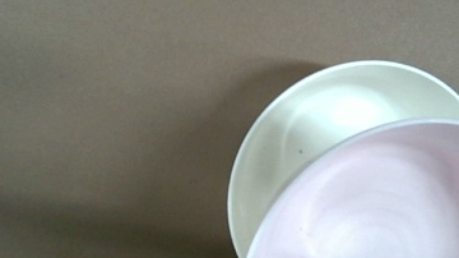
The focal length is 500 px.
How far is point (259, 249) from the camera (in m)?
0.174
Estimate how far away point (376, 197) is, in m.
0.183
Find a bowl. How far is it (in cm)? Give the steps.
Position in the image: (341, 101)
Edges: (227, 198), (430, 76)
Size in pixels = sqrt((430 - 227)**2 + (198 - 76)**2) = 237 px
Physical size ~ 10.3 cm
Depth = focal length * physical size / size in pixels = 500 * 10.3 / 237 = 21.7 cm
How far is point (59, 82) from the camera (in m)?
0.221
